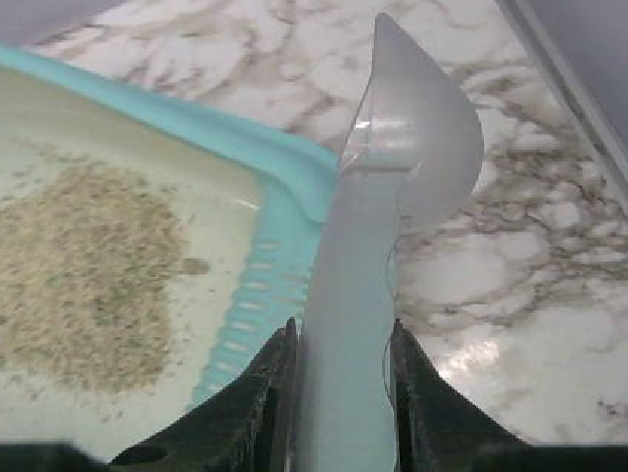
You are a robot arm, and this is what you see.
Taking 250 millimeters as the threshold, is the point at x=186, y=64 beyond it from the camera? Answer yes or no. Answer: yes
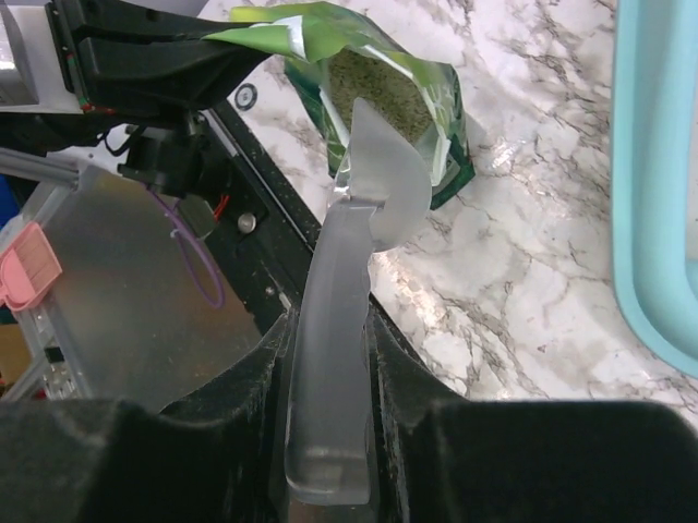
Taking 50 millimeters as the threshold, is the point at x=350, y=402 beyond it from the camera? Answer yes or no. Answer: yes
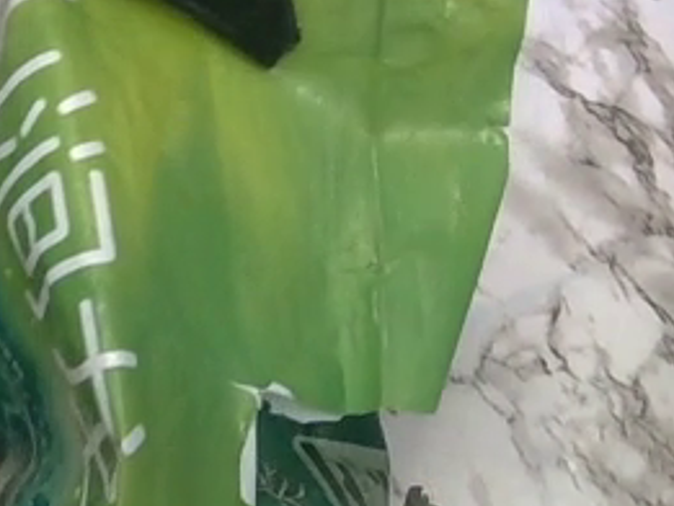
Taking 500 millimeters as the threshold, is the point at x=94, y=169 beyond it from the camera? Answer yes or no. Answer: no
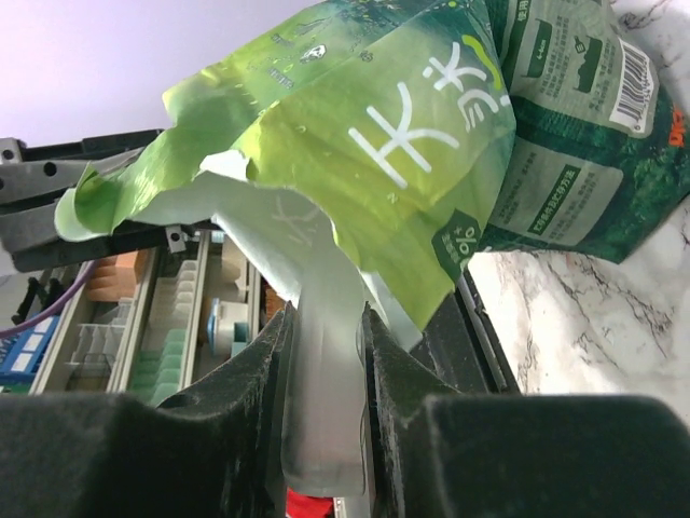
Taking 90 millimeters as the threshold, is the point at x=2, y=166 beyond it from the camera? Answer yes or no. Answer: yes
